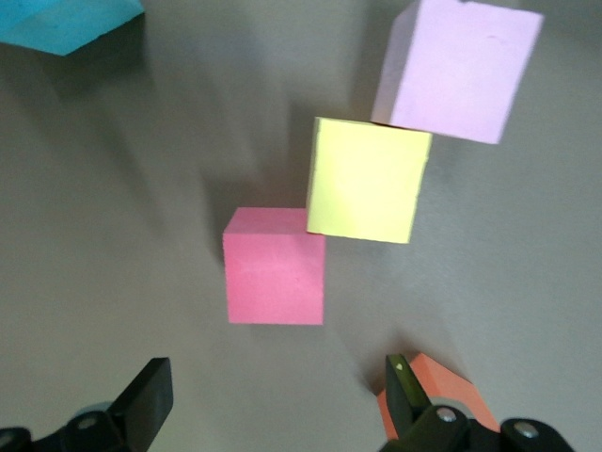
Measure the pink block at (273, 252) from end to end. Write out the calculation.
Physical size: about 7.6 cm
Endpoints: (272, 323), (274, 208)
Size in pixels = sqrt((274 - 272)^2 + (323 - 208)^2) = 115 px
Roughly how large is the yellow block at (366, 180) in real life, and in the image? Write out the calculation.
Physical size: about 6.3 cm
Endpoints: (360, 238), (373, 124)
Size in pixels = sqrt((373 - 360)^2 + (238 - 124)^2) = 115 px
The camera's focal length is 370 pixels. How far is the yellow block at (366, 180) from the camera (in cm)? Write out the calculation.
Distance from the camera = focal length * physical size / size in pixels = 370 * 6.3 / 115 = 20.3 cm
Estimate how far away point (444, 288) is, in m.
0.285
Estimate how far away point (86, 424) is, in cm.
10.1
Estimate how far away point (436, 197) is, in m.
0.262
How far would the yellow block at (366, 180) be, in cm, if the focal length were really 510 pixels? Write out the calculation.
Distance from the camera = focal length * physical size / size in pixels = 510 * 6.3 / 115 = 27.9 cm
